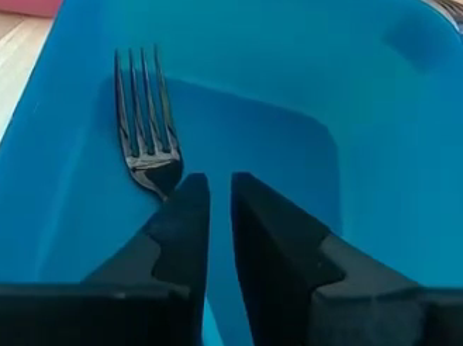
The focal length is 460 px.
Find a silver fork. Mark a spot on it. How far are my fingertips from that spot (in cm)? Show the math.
Where the fingertips would meet: at (216, 191), depth ~ 11.0 cm
Silver fork: at (152, 155), depth ~ 17.4 cm
Forward = object depth - fingertip depth = 17.4 - 11.0 = 6.4 cm
Right of the fingertips ~ -1.8 cm
Down from the fingertips ~ -0.3 cm
Distance = sqrt(forward**2 + right**2 + down**2) = sqrt(6.4**2 + (-1.8)**2 + (-0.3)**2) = 6.7 cm
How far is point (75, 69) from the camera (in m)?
0.160
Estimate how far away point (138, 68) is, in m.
0.194
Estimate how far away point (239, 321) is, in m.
0.149
